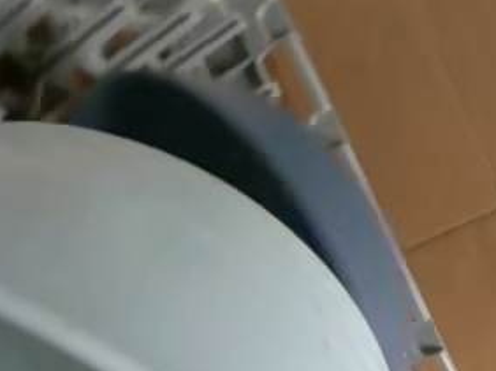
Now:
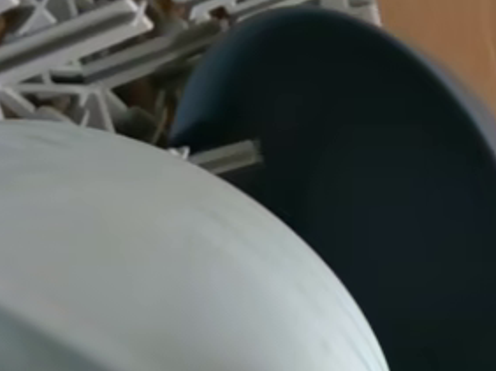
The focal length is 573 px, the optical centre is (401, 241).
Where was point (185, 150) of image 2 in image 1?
hidden
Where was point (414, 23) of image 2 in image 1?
[356, 36]
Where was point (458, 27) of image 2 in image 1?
[398, 30]
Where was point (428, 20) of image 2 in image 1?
[369, 30]
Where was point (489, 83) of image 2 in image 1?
[440, 78]
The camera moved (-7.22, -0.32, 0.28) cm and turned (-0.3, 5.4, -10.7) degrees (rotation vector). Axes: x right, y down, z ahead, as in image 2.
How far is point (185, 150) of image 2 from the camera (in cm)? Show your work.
Match in image 1: hidden, so can't triangulate
Depth ≈ 27.1 cm
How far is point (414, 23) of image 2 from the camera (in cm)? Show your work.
Match in image 1: (356, 36)
Lens distortion: small
Corrected for the turn = (356, 36) rotated by (0.3, -5.4, 10.7) degrees = (341, 21)
Shift in x = 341 − 414 = -73 px
Pixels from centre = 341 − 401 = -60 px
Depth = (focal length × move right − pixels from centre × move ahead) ÷ shift = (573 × (-7.22) − (-60) × 0.28) ÷ (-73) = (-4137.06 − (-16.8)) ÷ (-73) = -4120.26 ÷ (-73) = 56.4 cm
